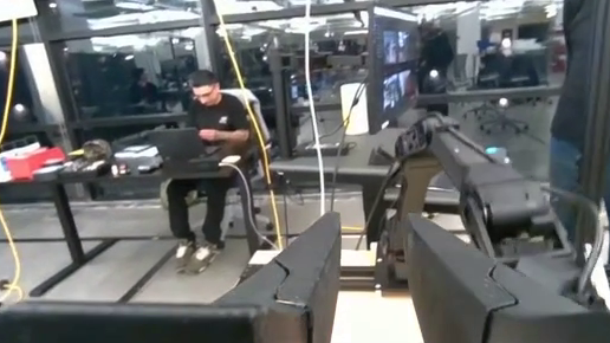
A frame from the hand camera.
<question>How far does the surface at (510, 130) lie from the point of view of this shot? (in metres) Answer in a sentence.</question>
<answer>Its depth is about 3.41 meters.</answer>
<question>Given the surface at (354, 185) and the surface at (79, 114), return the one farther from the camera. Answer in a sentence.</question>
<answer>The surface at (79, 114) is further away.</answer>
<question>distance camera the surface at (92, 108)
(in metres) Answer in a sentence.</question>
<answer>That's 3.97 meters.</answer>
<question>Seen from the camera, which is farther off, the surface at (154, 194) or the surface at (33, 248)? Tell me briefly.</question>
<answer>The surface at (154, 194).</answer>
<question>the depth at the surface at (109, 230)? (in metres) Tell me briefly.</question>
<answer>3.56 meters from the camera.</answer>
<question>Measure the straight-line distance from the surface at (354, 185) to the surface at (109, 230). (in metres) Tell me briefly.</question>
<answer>Around 3.01 meters.</answer>
